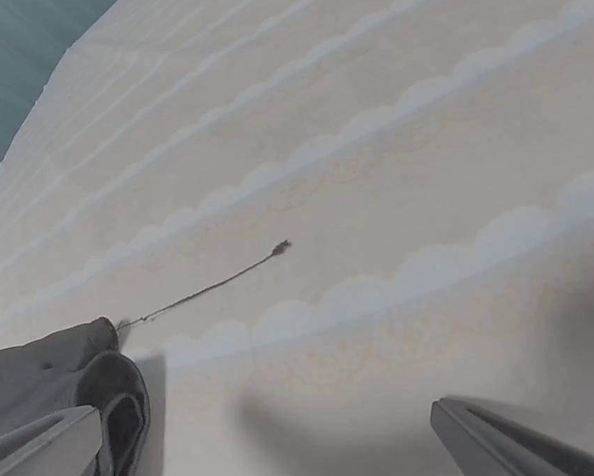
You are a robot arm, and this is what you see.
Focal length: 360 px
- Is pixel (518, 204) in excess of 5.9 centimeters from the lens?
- Yes
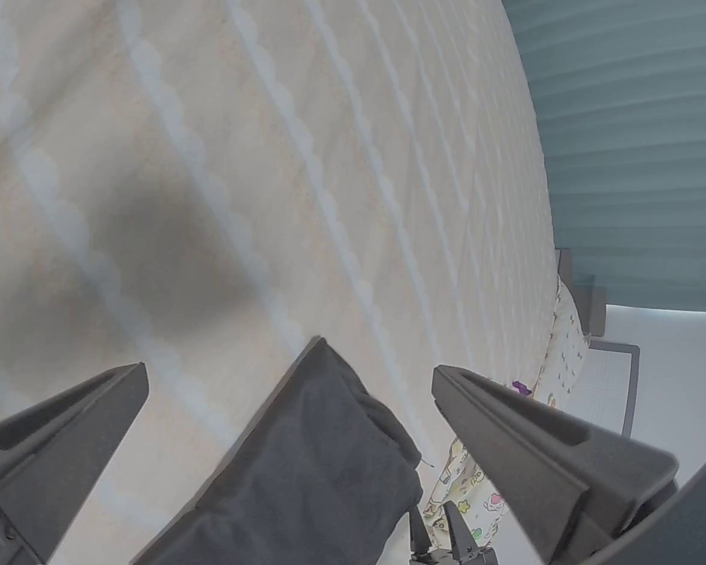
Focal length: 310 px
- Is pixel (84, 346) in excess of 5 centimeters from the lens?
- Yes
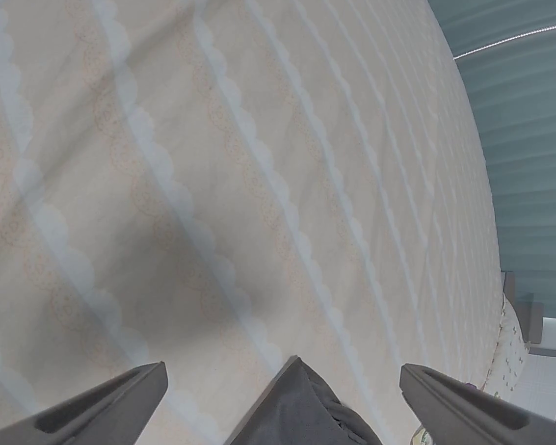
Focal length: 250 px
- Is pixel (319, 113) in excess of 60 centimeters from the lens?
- No
